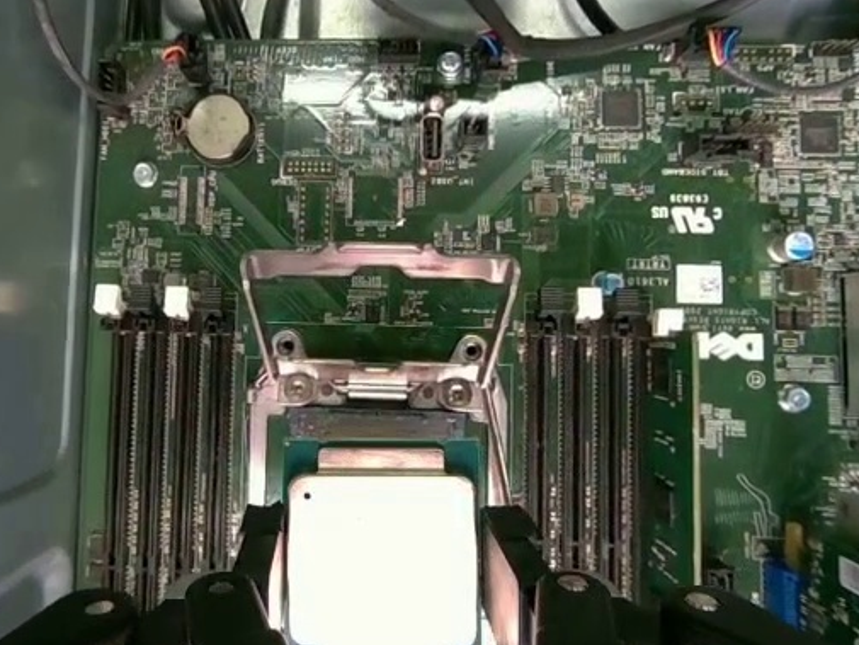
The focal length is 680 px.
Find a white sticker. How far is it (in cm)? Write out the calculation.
Position in the image: (699, 283)
Endpoints: (676, 284), (722, 284)
Apparent size = 722 − 676 = 46 px
Real size ≈ 1.3 cm
Distance from the camera = focal length × real size / apparent size = 680 × 1.3 / 46 = 19.2 cm
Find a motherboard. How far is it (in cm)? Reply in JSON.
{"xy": [688, 216], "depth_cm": 20.0}
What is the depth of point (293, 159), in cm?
20.9
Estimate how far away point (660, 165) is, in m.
0.20
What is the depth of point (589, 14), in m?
0.21
